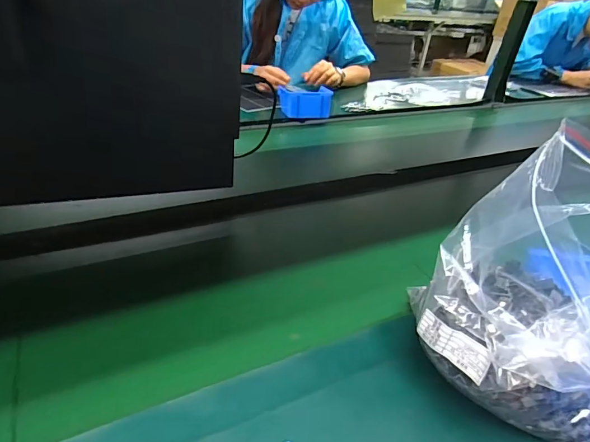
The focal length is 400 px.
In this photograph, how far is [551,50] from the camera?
1826 millimetres

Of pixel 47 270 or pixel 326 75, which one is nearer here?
pixel 47 270

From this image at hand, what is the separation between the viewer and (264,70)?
4.043ft

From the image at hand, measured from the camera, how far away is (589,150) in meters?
0.296

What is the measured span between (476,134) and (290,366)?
1303 mm

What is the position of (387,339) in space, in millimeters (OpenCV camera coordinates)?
(109, 139, 466)

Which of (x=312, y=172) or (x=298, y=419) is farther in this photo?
(x=312, y=172)

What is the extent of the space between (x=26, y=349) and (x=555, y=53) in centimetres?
224.6

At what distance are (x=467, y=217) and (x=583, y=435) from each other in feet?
0.752

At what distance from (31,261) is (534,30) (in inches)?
83.14

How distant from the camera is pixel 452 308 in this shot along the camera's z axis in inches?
14.29

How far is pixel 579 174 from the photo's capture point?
0.308 m

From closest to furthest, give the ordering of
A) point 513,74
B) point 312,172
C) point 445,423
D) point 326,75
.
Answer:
point 445,423, point 326,75, point 312,172, point 513,74

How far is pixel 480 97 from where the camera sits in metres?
1.368

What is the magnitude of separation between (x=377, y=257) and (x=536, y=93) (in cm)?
143.7

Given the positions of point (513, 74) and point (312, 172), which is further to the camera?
point (513, 74)

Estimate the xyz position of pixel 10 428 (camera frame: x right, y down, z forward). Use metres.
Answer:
(-0.247, 0.180, 0.345)

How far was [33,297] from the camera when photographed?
467 mm

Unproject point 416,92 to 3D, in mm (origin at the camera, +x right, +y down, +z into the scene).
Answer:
(421, -447, 1383)

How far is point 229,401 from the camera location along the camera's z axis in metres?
0.379

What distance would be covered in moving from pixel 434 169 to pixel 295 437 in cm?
72.0

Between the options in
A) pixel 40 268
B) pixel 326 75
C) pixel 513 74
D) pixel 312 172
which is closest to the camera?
pixel 40 268

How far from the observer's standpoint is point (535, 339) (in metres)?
0.350
